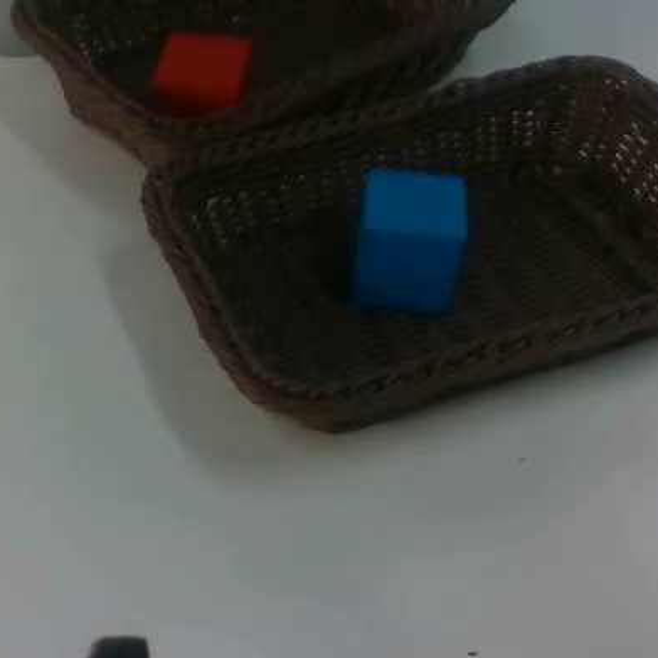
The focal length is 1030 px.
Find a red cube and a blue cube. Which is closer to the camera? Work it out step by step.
Red cube: at (199, 71), depth ≈ 59.4 cm
Blue cube: at (411, 239), depth ≈ 50.3 cm
Compare the depths: 50.3 < 59.4
Answer: blue cube
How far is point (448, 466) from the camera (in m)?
0.492
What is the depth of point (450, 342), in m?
0.525
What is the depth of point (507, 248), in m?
0.569
